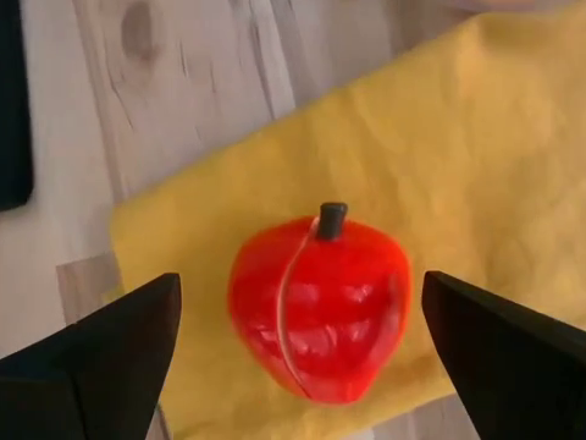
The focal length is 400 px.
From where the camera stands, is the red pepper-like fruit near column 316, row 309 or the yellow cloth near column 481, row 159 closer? Going with the red pepper-like fruit.
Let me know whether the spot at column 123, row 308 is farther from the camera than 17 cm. No
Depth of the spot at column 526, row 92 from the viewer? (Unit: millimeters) I'd estimate 145 mm.
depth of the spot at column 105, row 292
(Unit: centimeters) 18.1 cm from the camera.
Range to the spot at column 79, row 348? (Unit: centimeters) I'd say 6.2 cm.
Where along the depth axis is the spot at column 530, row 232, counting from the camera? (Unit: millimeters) The camera is 146 mm from the spot at column 530, row 232.
